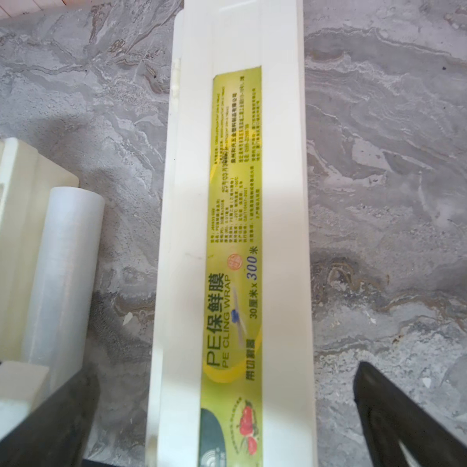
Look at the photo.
Under 47 cm from my fingertips to the plastic wrap roll at <69, 250>? -> yes
